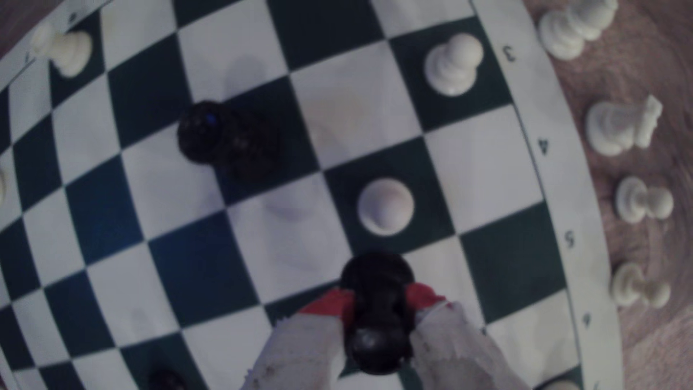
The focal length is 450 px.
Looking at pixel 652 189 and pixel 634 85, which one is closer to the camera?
pixel 652 189

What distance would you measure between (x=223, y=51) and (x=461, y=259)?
11.6cm

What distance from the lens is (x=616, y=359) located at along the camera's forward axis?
0.159 meters

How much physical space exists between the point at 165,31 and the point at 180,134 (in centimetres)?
7.8

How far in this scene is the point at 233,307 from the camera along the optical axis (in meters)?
0.154

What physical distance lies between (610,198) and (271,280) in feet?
0.448

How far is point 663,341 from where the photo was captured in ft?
0.524

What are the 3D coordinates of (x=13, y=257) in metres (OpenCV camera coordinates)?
(-0.178, 0.027, 0.151)

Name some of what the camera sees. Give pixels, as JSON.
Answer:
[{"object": "rook", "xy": [376, 312]}]

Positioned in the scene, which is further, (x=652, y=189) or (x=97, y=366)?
(x=97, y=366)

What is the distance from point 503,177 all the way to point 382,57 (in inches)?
2.41

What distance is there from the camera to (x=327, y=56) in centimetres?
15.1

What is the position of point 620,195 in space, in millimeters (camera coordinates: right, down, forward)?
(104, -3, 153)

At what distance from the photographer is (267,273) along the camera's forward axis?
154 millimetres

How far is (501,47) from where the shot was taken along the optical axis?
153mm

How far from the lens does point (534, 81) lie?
153 millimetres

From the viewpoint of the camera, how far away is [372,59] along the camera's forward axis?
15.2 centimetres

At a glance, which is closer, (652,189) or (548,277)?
(652,189)
